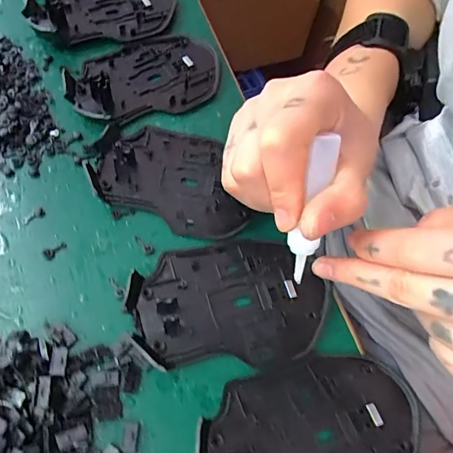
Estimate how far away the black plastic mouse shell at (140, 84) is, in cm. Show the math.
Opposite edges: (64, 92), (221, 68)
Real span ≈ 11.4 cm
Span in the image = sqrt((221 - 64)^2 + (92 - 68)^2) = 159 px
Focal length ≈ 400 px
Distance from the camera = focal length * real span / span in the image = 400 * 11.4 / 159 = 28.7 cm
